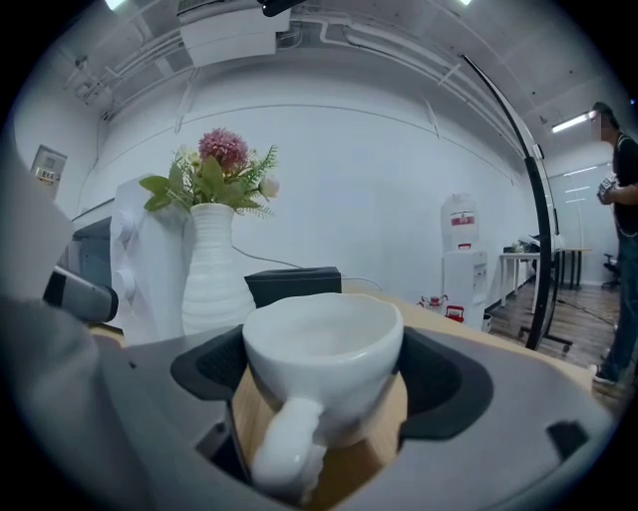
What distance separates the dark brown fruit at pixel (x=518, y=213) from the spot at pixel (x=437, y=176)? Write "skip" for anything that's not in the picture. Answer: skip
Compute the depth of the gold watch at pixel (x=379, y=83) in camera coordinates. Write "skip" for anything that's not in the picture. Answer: skip
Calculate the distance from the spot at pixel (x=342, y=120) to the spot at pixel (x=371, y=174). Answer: 56.7 centimeters.
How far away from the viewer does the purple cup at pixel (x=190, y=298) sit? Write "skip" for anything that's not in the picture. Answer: skip
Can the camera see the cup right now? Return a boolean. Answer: True
